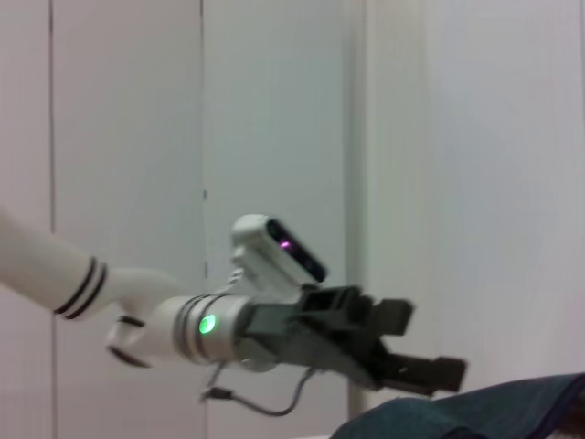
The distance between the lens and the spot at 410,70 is 1.11 m.
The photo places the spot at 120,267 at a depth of 1.49 m.
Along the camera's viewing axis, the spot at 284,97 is 1.51 m out.
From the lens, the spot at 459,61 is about 0.89 m away.
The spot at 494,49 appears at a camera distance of 0.78 m.
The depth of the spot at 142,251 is 1.50 m.
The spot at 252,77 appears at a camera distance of 1.50 m.
